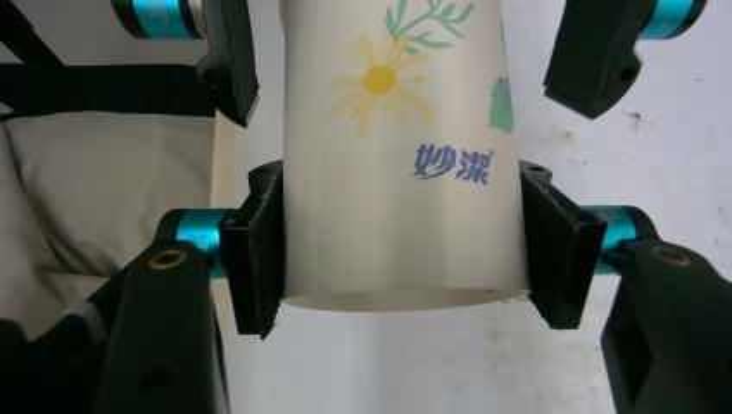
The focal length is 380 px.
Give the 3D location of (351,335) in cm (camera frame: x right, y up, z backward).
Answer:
(-0.8, -7.0, -20.1)

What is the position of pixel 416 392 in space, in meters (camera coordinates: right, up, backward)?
(0.026, -0.097, -0.194)

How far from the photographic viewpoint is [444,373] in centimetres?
19.7

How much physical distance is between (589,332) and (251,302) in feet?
0.665

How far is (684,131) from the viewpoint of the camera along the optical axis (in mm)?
242

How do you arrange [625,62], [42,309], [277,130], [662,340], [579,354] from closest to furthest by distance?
[662,340]
[625,62]
[579,354]
[277,130]
[42,309]

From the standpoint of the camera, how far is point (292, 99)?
0.246 ft

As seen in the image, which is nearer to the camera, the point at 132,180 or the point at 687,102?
the point at 687,102

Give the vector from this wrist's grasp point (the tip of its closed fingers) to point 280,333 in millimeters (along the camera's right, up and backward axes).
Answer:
(-55, -62, -88)

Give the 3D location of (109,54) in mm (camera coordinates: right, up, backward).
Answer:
(-710, 421, -1030)

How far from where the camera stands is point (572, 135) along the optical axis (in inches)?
9.42

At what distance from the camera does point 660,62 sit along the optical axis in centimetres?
25.7

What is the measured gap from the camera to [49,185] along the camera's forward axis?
0.345 metres

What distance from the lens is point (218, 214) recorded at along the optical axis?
74 millimetres

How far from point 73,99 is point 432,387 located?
51.9 cm

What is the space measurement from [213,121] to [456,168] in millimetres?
384

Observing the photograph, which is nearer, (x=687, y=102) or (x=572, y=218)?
(x=572, y=218)

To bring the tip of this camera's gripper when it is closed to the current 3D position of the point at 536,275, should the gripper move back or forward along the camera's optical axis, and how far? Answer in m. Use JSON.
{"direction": "back", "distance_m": 0.033}

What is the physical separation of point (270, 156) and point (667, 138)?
254 mm

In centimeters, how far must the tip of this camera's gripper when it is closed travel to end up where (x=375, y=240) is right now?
5.3

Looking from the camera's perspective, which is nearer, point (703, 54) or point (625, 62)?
point (625, 62)

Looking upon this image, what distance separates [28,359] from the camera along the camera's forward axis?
0.049 m

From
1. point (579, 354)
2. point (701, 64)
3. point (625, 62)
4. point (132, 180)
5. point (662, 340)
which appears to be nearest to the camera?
point (662, 340)

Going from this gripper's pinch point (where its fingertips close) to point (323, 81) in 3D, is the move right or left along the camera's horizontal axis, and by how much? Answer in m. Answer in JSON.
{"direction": "left", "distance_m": 0.017}

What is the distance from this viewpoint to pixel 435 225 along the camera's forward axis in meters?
0.059

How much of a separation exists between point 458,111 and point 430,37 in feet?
0.045
